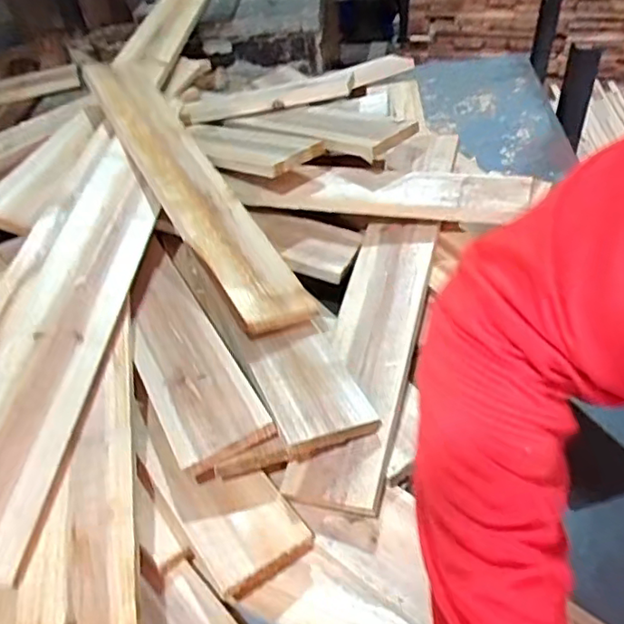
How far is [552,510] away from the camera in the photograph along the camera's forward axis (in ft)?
0.934

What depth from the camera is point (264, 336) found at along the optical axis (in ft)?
1.788

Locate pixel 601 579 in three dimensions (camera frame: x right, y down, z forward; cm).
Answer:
(23.3, 21.5, 47.4)

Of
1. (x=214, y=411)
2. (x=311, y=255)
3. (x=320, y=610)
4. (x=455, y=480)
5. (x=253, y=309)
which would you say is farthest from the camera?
(x=311, y=255)

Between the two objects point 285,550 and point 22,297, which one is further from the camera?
point 22,297

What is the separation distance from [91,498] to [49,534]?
0.121 ft

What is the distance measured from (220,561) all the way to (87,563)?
9.2 centimetres

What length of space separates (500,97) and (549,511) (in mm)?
866

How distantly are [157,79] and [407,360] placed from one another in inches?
21.84

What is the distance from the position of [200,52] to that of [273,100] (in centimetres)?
38.1

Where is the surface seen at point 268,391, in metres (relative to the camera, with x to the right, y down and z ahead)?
(-0.037, 0.068, 0.503)

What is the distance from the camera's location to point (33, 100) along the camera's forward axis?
1.185 metres

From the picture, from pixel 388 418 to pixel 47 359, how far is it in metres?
0.294

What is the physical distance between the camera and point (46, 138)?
0.756 metres

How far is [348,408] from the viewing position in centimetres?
49.2

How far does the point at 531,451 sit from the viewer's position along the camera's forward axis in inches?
11.26

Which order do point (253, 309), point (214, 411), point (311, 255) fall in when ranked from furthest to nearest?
point (311, 255)
point (253, 309)
point (214, 411)

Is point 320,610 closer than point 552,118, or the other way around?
point 320,610

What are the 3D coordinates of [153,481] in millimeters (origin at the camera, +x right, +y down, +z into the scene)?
(-130, 139, 487)

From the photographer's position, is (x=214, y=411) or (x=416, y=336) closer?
(x=214, y=411)

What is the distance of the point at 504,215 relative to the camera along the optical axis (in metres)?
0.609

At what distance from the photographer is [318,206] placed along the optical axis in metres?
0.668

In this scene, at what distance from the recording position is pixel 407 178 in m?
0.681
